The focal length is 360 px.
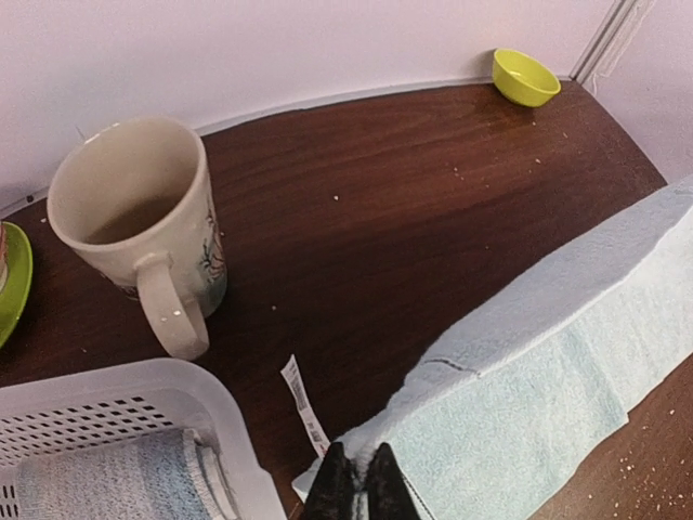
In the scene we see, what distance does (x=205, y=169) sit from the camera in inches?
6.60

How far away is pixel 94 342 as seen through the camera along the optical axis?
24.3 centimetres

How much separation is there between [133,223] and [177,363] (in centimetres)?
12.2

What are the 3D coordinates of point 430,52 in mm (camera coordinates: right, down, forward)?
(102, -297, 430)

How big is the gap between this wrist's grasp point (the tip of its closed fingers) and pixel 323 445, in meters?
0.165

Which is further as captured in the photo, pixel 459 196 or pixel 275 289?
pixel 459 196

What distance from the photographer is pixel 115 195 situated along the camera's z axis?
196 mm

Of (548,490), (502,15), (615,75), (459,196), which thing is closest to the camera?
(548,490)

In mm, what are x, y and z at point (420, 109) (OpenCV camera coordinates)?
(83, -204, 428)

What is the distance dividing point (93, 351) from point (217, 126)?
266mm

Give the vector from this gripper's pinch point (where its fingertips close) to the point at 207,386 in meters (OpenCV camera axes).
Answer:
(-0.069, 0.000, 0.060)

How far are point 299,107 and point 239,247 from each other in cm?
19.9

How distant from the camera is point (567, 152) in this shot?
45.1cm

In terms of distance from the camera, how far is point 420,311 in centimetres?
30.2

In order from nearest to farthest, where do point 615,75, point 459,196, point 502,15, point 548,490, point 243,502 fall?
1. point 243,502
2. point 548,490
3. point 459,196
4. point 502,15
5. point 615,75

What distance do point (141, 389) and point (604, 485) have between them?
38.1 cm

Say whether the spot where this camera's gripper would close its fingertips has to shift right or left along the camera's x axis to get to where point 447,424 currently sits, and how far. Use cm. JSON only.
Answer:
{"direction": "right", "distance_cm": 6.7}

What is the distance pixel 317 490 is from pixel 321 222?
0.274 m

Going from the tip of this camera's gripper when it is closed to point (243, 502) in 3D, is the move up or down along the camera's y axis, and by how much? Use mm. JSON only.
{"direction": "down", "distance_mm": 48}

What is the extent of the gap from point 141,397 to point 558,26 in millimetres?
741

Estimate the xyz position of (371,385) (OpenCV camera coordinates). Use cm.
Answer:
(1.2, 8.6, 26.8)

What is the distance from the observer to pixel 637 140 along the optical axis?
0.567 m

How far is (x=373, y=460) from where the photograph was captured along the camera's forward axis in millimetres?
82

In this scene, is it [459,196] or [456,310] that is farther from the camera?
[459,196]

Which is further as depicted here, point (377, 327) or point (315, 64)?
point (315, 64)

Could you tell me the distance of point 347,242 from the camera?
321mm

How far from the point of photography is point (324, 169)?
0.356 metres
